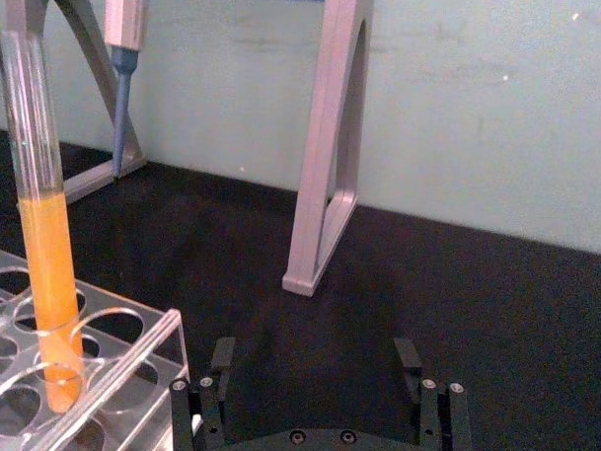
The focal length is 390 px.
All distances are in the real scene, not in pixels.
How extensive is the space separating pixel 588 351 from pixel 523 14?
27.2 centimetres

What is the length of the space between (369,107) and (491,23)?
0.412ft

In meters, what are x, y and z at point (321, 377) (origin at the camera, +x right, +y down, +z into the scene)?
(0.013, 0.096, 0.243)

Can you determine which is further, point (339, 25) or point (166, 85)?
point (166, 85)

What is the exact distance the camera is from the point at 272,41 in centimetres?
40.0

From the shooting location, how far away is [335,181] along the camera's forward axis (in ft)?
1.463

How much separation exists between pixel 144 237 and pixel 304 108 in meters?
0.213

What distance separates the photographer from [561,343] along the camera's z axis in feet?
0.914

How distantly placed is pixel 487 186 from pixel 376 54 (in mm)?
172

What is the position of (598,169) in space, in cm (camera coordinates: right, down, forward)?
(27.5, -5.2, 35.8)

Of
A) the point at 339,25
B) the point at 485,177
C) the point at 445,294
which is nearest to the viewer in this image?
the point at 339,25

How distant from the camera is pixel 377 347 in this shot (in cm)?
26.6

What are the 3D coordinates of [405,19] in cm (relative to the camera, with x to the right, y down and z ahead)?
(9.5, -18.8, 35.2)

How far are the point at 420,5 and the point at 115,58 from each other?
0.855 feet

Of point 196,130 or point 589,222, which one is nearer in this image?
point 589,222

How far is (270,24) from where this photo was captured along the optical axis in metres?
0.393

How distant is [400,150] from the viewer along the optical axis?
0.407m

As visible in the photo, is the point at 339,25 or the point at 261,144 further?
the point at 261,144

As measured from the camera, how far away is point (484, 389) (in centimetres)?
24.2

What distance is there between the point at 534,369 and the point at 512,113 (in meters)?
0.228

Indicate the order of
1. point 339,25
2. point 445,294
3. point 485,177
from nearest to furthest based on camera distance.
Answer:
1. point 339,25
2. point 445,294
3. point 485,177

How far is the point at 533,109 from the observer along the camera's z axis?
35.3 centimetres

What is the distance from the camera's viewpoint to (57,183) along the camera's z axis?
0.566 ft
